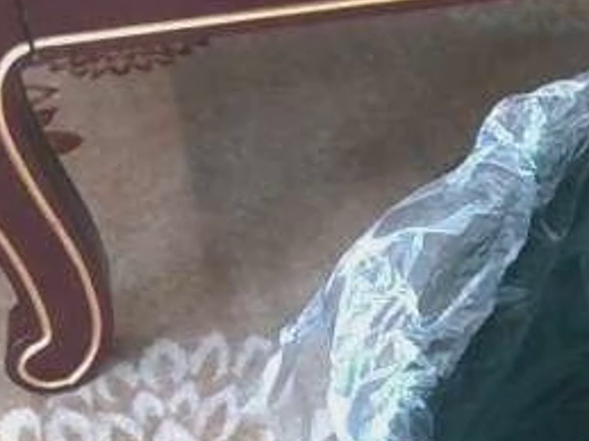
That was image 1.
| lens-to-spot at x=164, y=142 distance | 41.6 in |
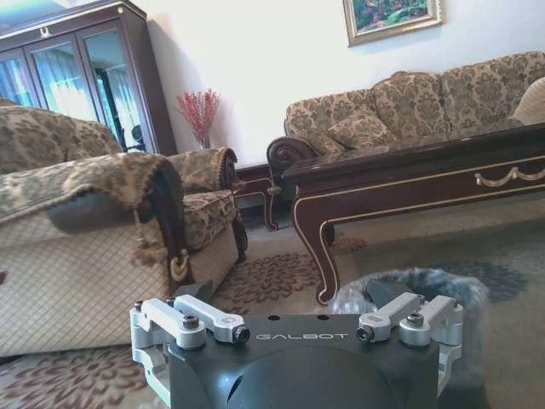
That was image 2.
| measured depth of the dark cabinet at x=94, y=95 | 115.1 in |
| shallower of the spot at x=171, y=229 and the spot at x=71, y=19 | the spot at x=171, y=229 |
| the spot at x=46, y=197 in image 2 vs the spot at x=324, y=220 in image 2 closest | the spot at x=46, y=197 in image 2 |
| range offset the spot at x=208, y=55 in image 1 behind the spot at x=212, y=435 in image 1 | 19.4 in |
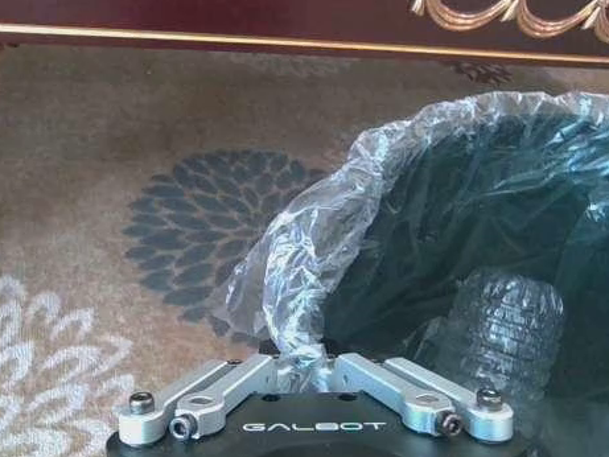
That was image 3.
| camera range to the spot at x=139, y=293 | 24.2 in |
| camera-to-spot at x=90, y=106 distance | 33.3 in |
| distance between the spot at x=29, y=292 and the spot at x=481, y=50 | 22.1 in |
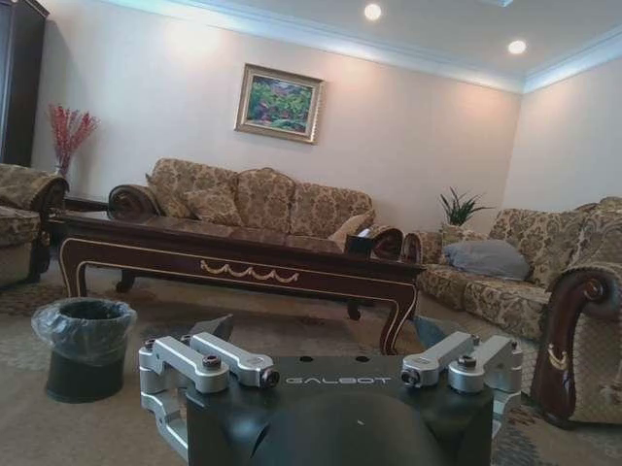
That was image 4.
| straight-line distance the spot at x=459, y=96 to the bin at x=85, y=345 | 162.1 in |
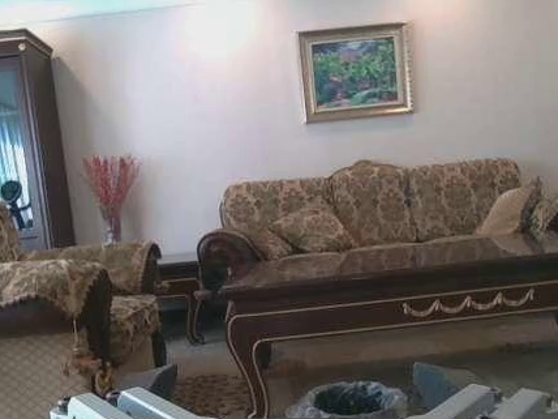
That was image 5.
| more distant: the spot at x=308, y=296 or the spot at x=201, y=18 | the spot at x=201, y=18 |
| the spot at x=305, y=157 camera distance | 151.4 in |
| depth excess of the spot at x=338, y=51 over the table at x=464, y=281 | 82.4 in |
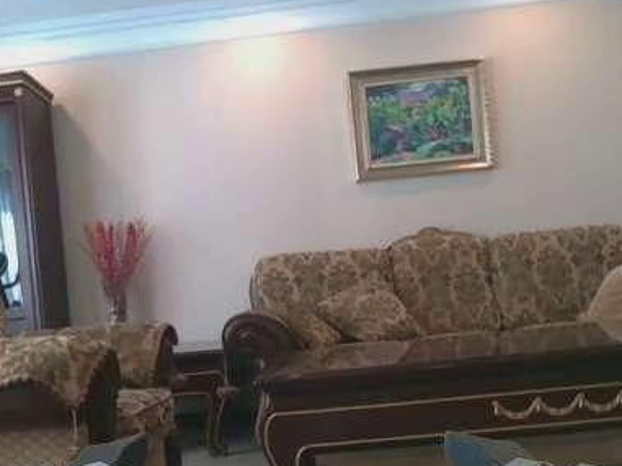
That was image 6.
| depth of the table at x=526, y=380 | 66.9 in |
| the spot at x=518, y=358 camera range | 65.9 in |
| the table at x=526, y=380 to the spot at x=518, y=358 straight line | 2.9 in |
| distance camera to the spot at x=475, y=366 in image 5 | 84.1 in |
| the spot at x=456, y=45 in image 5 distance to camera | 152.6 in |
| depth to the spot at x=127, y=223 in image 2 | 38.2 in |
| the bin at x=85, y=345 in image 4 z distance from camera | 45.1 in |
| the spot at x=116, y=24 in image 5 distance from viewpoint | 150.9 in |
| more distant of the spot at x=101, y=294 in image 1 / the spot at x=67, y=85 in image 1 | the spot at x=67, y=85 in image 1 |
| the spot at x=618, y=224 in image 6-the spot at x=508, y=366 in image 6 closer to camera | the spot at x=508, y=366 in image 6 |
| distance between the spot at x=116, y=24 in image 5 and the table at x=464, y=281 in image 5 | 125.3 in |
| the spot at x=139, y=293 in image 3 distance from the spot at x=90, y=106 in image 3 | 15.6 in |
